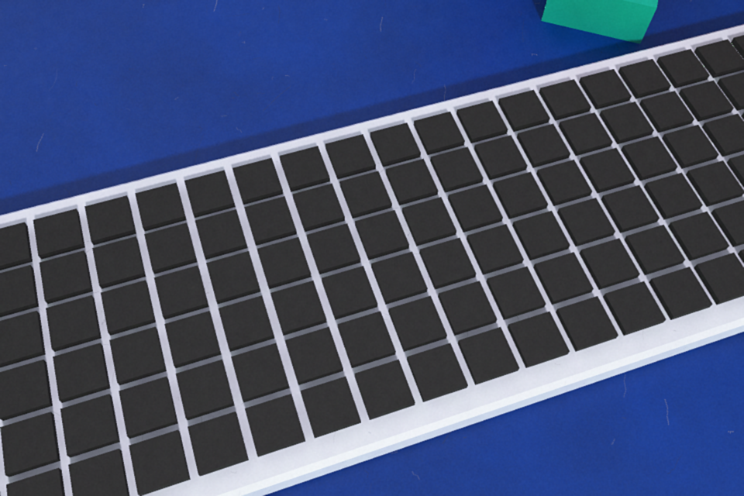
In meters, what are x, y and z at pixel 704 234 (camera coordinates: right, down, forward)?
(0.125, -0.005, 0.281)

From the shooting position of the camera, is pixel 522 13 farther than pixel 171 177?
Yes

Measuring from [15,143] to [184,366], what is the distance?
0.446 ft

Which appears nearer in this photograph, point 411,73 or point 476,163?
point 476,163

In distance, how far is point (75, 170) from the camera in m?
0.309

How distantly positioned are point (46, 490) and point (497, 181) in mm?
191

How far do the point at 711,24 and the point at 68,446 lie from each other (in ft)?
1.097

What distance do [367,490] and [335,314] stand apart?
2.38 inches

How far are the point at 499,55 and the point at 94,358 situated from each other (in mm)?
220

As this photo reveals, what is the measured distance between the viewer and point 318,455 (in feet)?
0.789

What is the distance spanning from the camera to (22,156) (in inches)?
12.28

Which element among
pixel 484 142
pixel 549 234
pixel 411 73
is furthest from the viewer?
pixel 411 73

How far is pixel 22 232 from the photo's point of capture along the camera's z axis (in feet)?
0.901

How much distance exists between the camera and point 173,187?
0.938ft

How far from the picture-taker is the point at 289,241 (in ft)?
0.904

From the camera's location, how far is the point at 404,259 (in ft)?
0.895

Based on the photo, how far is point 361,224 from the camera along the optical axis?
28.0 centimetres

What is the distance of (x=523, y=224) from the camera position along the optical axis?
28.1 centimetres

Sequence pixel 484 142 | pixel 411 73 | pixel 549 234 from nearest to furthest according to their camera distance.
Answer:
pixel 549 234, pixel 484 142, pixel 411 73

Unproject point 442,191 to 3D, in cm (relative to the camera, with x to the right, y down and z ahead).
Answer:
(2.8, -2.2, 29.1)

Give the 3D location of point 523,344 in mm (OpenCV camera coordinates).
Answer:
(52, 33, 257)

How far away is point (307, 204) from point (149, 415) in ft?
0.312
